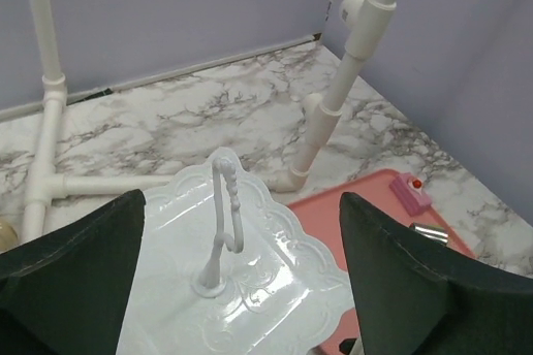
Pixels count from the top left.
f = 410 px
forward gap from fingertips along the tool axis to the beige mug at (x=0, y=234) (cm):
12.7
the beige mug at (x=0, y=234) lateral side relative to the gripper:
left
